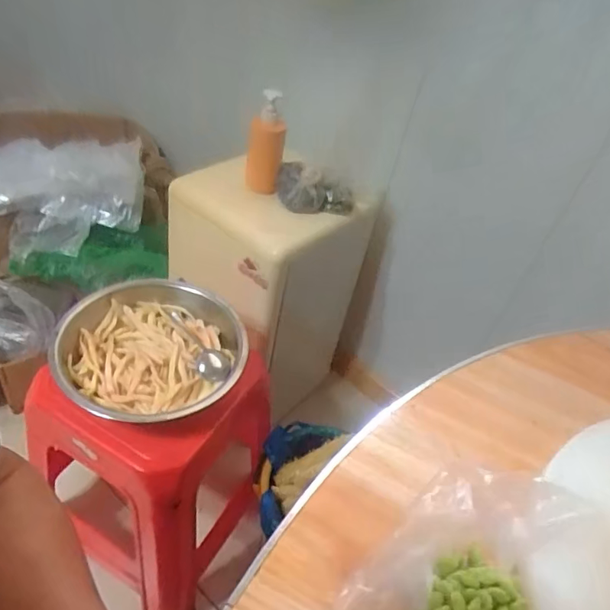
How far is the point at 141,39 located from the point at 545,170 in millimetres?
851

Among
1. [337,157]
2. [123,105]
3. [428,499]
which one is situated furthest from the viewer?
[123,105]

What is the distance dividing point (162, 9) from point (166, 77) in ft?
0.73

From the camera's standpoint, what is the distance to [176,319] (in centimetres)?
82.9

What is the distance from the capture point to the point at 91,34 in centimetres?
115.4

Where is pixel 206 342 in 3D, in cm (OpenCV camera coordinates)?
(-15.9, 6.1, 81.5)

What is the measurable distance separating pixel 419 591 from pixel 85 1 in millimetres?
1231

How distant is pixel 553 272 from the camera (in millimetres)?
1007

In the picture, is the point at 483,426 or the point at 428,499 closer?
the point at 428,499

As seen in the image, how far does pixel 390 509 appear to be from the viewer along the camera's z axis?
0.42m

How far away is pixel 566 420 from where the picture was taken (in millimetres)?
523

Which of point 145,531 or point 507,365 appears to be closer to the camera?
point 507,365

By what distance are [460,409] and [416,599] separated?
7.93 inches

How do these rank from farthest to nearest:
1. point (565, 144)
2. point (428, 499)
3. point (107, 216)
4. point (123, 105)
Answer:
point (123, 105)
point (107, 216)
point (565, 144)
point (428, 499)

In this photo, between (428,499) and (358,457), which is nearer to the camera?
(428,499)

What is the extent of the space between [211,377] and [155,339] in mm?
112

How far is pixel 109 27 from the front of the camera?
1104 millimetres

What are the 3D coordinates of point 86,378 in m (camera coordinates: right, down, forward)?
(-0.310, 0.105, 0.720)

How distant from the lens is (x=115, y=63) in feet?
3.86

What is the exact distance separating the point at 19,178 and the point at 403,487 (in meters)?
1.12

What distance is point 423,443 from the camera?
48.0cm

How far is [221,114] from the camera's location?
1061mm

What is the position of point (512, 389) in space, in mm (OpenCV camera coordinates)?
(222, 90, 541)
